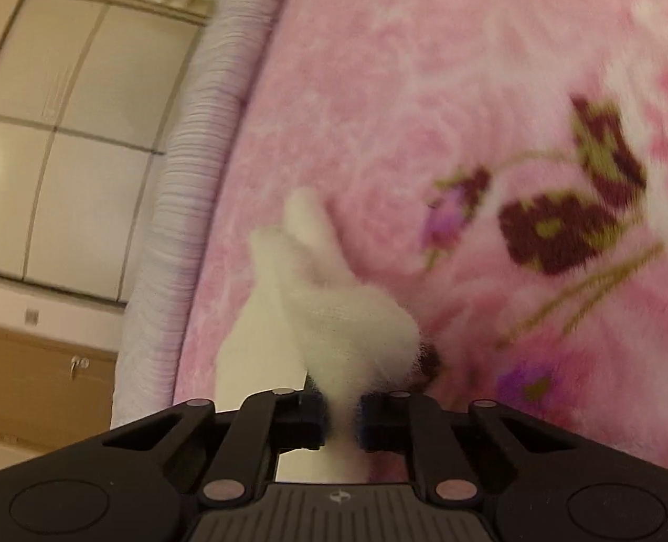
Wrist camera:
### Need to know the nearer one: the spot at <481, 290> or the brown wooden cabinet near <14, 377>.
spot at <481, 290>

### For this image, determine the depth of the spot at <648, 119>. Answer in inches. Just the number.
3.4

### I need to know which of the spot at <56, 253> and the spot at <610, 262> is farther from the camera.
spot at <56, 253>

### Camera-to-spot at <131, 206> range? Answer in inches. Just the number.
78.7

